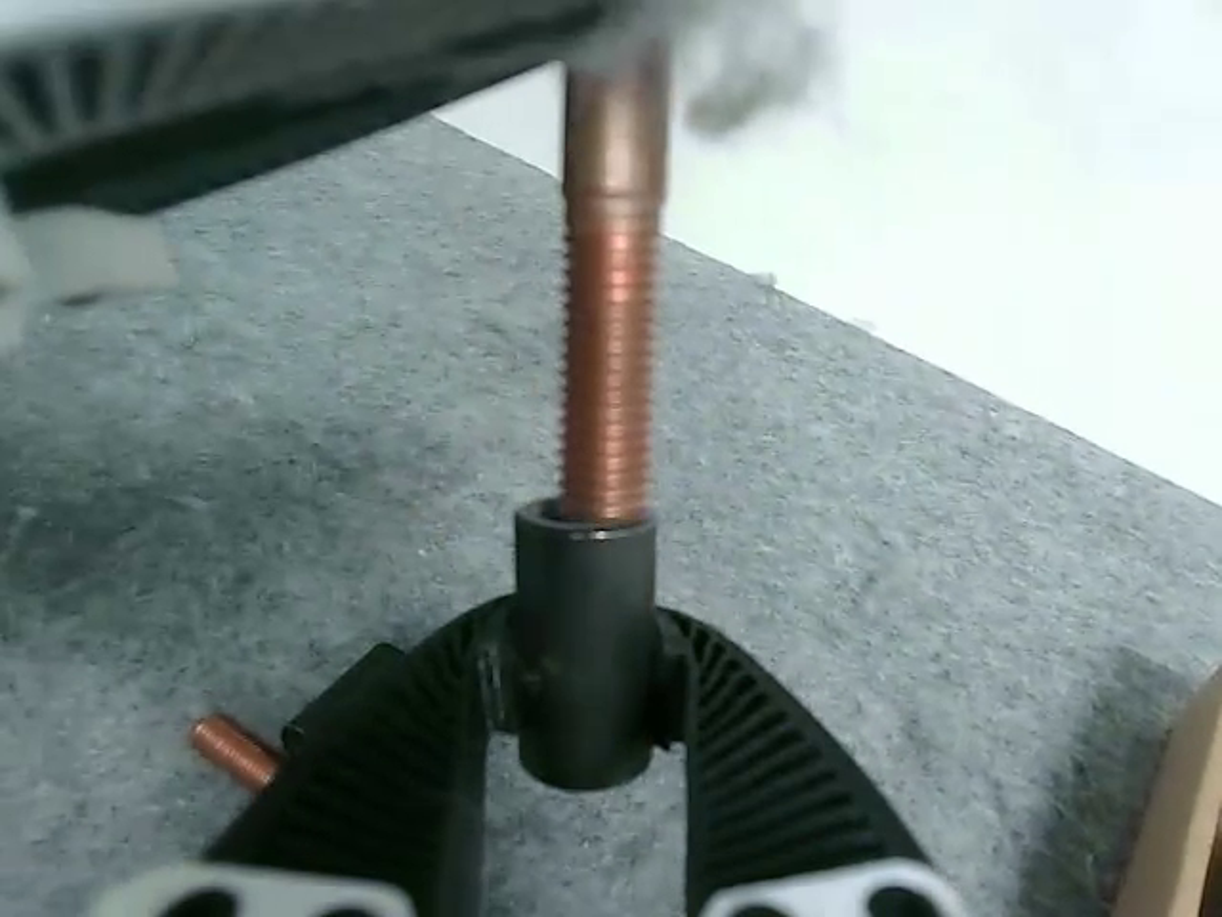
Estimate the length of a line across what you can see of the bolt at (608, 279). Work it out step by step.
Physical span ~ 1.2 cm
Edge pixels: (568, 279), (654, 281)
Span in pixels = sqrt((654 - 568)**2 + (281 - 279)**2) = 86 px
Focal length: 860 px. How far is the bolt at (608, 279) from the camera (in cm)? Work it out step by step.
Distance = focal length * physical span / span in pixels = 860 * 1.2 / 86 = 12.0 cm
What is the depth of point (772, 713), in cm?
10.2
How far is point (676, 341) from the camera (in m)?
0.424
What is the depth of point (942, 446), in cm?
39.8
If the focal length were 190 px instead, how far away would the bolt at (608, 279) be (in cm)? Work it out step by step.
Distance = focal length * physical span / span in pixels = 190 * 1.2 / 86 = 2.7 cm
